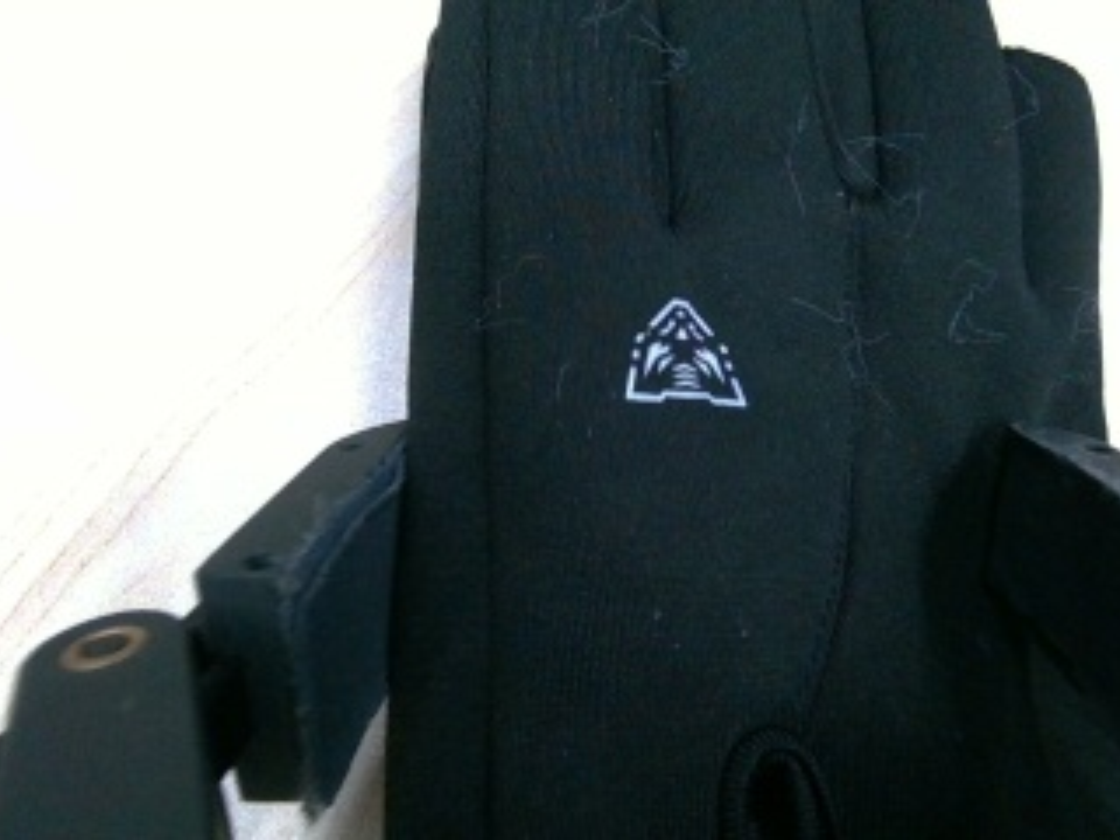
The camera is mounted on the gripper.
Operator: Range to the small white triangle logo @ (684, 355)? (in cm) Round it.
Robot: 9 cm
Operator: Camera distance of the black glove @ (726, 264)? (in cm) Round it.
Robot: 9 cm
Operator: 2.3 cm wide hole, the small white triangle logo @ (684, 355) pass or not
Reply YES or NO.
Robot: YES
